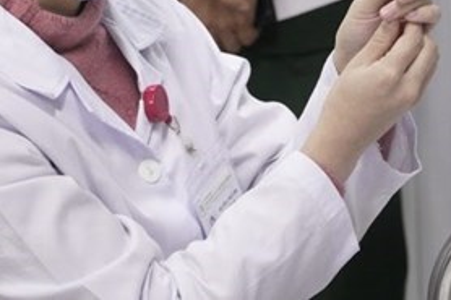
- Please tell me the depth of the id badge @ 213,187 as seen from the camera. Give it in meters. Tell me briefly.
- 1.99 metres.
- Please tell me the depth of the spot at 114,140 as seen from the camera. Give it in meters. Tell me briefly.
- 1.94 metres.
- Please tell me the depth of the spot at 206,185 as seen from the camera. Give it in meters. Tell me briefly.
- 1.99 metres.
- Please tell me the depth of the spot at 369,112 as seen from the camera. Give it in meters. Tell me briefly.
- 1.91 metres.
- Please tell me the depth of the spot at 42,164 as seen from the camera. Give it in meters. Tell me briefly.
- 1.86 metres.
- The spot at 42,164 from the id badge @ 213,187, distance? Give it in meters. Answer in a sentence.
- It's about 0.19 metres.
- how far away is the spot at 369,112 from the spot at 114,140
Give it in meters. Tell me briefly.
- roughly 0.20 metres
